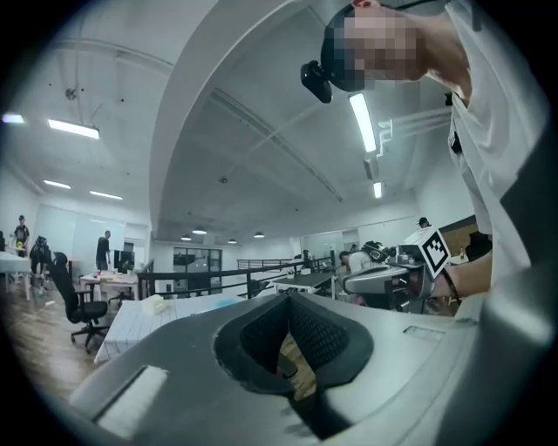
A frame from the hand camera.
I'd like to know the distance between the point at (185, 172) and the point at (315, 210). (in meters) 5.224 m.
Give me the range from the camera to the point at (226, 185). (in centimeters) 397.6 cm.
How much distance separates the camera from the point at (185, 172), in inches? 119.7 in.
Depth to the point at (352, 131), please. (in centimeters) 209.9 cm.
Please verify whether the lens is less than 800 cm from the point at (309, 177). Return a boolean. True
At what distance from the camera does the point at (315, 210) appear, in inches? 237.7 in.
